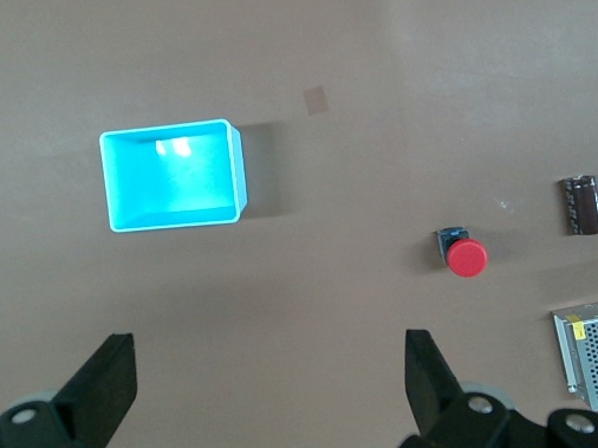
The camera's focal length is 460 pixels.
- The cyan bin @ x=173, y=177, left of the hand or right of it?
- Left
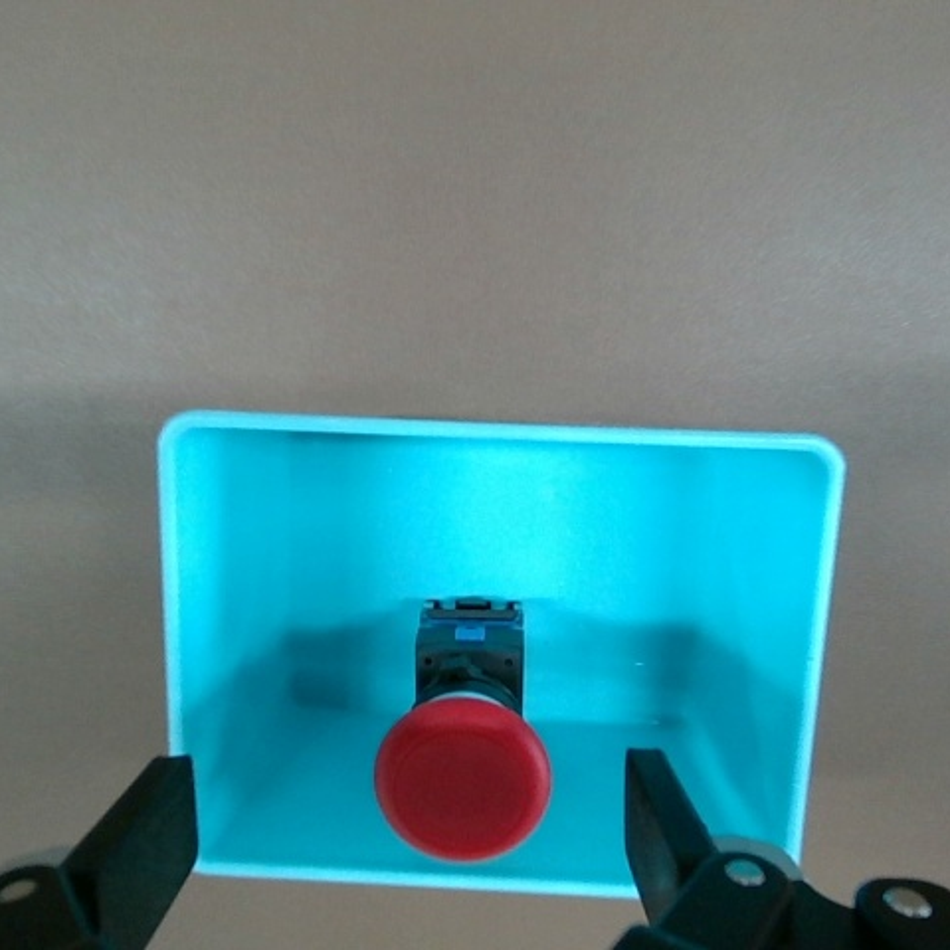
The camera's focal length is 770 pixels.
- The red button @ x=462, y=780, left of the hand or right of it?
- Right
